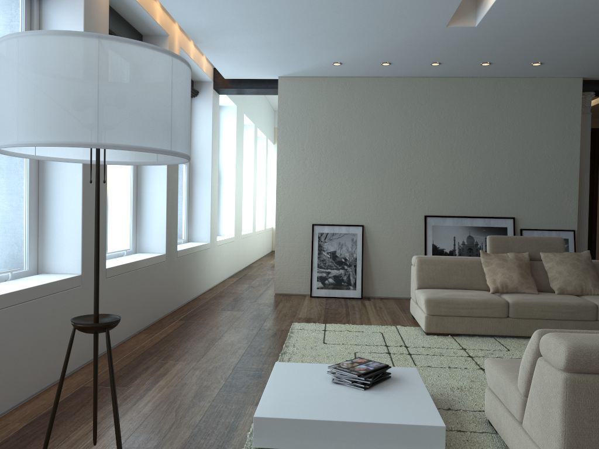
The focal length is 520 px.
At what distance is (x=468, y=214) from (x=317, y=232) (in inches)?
80.0

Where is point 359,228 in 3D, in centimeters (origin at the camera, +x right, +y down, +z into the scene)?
(82, 5, 705)

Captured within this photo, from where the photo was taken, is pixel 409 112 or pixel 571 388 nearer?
pixel 571 388

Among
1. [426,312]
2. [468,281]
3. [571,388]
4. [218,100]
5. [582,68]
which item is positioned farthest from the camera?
[218,100]

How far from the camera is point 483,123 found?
6920 millimetres

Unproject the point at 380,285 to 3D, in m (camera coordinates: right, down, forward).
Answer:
(1.11, 0.83, 7.08)

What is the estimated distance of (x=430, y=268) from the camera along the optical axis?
5429mm

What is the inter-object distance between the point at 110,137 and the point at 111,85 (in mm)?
169

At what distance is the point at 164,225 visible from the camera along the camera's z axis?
5556 millimetres

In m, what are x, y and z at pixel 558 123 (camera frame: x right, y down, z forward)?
(3.42, -1.33, 6.85)

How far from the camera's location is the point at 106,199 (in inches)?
161

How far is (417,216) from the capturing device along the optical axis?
702 cm

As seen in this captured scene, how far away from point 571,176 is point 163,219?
207 inches

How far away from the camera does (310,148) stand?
710 centimetres

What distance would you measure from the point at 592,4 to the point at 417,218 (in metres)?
3.26

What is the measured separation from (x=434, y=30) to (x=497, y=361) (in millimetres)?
3603

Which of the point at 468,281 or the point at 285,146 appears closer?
the point at 468,281

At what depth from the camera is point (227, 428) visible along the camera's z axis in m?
2.76

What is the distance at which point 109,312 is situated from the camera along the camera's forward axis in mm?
4190

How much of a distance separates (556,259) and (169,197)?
13.4 feet

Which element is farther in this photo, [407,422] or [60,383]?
[407,422]

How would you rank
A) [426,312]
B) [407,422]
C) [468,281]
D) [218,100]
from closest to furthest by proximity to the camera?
[407,422]
[426,312]
[468,281]
[218,100]

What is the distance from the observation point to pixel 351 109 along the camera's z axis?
277 inches
